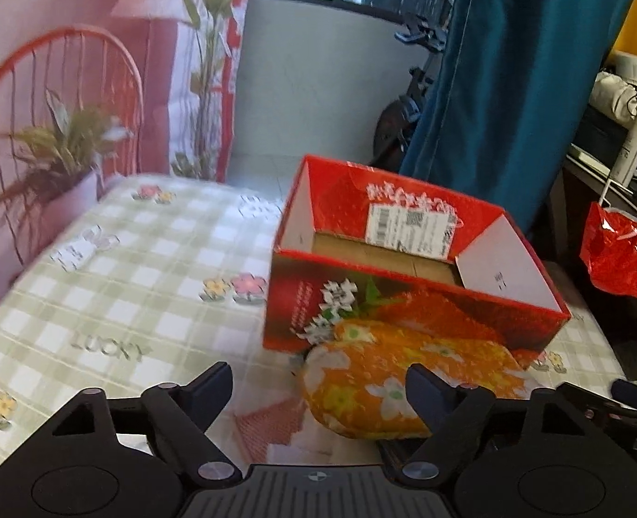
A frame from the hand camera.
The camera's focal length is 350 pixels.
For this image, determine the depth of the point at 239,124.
199.0 cm.

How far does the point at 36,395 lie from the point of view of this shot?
23.3 cm.

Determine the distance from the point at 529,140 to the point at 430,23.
152.9 cm.

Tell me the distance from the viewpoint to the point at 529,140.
50.2 cm.

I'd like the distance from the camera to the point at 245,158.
206.2 cm.

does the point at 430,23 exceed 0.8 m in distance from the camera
Yes.

